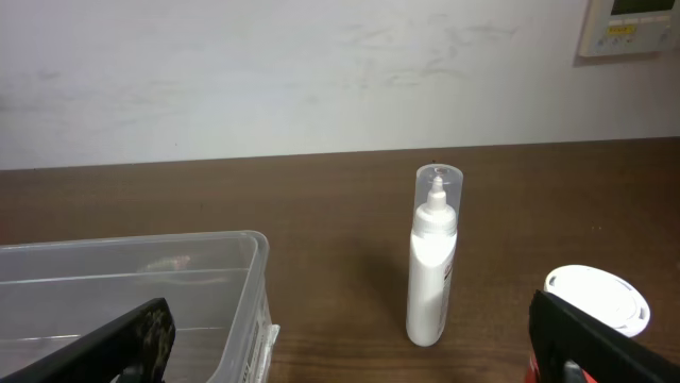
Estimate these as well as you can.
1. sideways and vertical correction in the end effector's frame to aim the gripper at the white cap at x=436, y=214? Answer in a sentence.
Move 2.4 in to the right and 1.2 in down.
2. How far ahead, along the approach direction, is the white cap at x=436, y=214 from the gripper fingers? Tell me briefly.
Roughly 4.6 in ahead of the tips.
